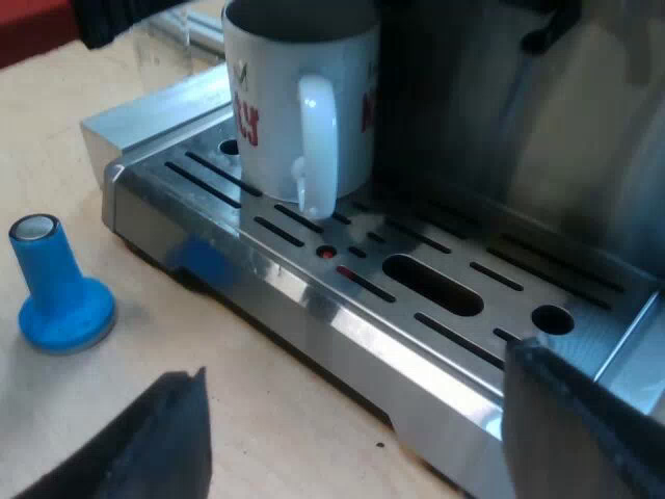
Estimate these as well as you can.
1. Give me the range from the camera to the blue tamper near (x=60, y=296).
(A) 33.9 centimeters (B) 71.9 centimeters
A
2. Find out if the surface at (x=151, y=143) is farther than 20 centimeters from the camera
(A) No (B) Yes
B
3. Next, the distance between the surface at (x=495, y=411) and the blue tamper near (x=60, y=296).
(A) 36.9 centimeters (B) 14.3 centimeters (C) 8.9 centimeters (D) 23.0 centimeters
D
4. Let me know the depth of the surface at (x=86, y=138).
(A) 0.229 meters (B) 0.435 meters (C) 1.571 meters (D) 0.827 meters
B
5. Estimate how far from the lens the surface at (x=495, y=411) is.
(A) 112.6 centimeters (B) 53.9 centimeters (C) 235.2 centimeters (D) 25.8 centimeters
D
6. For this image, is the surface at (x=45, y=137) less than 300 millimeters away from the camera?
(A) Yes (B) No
B
